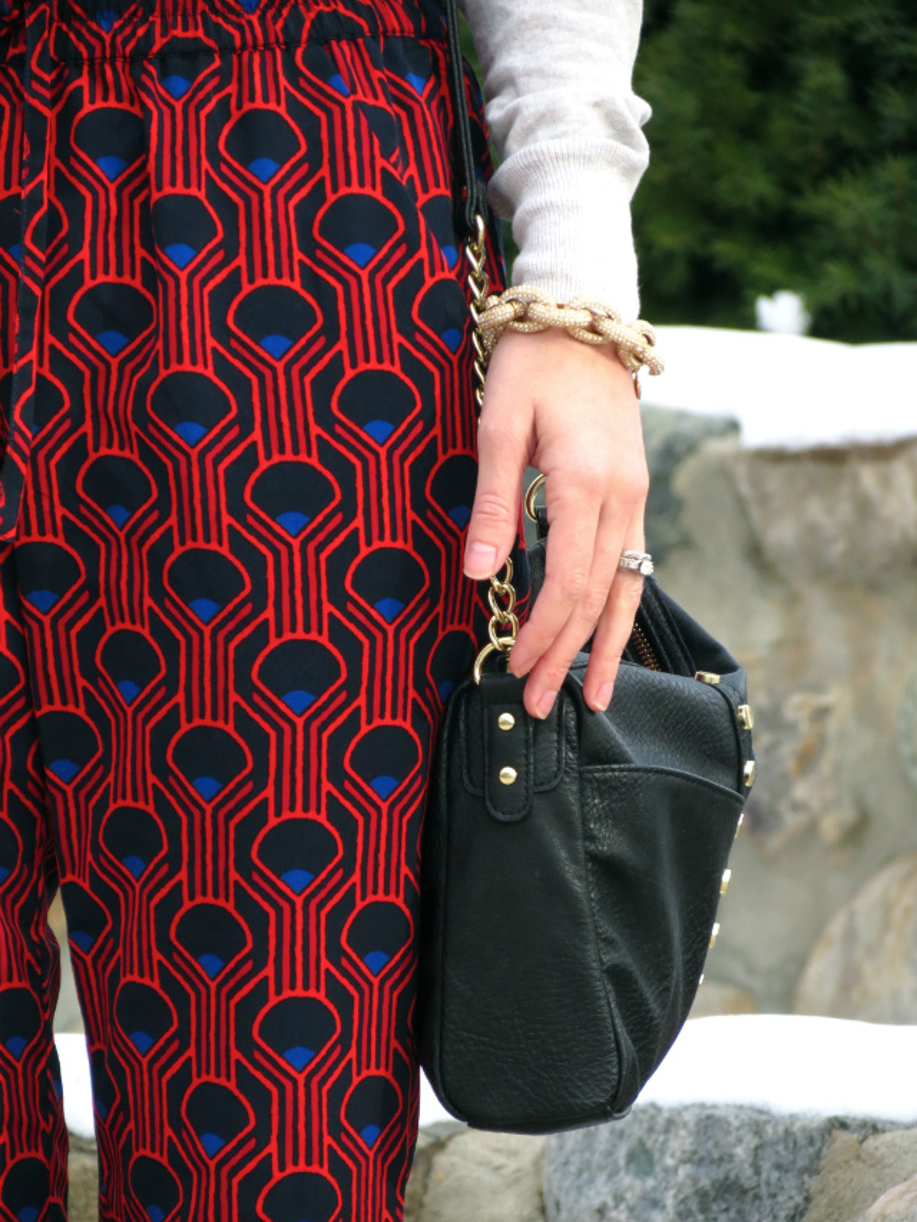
What's the overall length of the pave link bracelet seen at column 573, row 321 in cm? Answer in JSON.
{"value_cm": 7.5}

